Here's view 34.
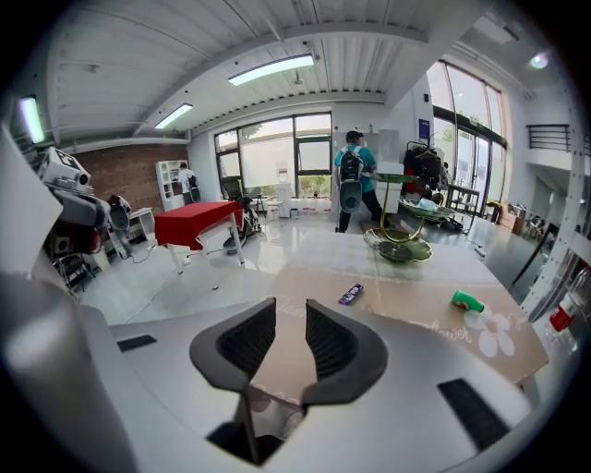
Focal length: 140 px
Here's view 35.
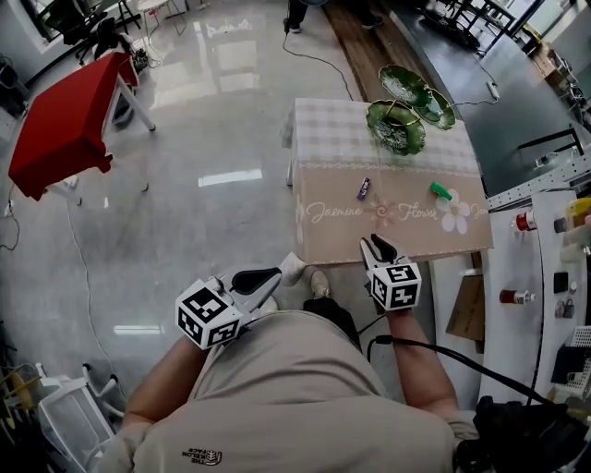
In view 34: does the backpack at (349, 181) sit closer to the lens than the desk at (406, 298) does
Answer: no
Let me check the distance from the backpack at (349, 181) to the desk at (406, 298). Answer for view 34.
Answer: As the crow flies, the backpack at (349, 181) to the desk at (406, 298) is 1.83 m.
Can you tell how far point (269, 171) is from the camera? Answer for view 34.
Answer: In camera coordinates, point (269, 171) has a depth of 3.72 m.
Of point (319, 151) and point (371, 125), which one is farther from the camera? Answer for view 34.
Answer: Ranking point (371, 125) and point (319, 151) by depth, the farther comes out as point (319, 151).
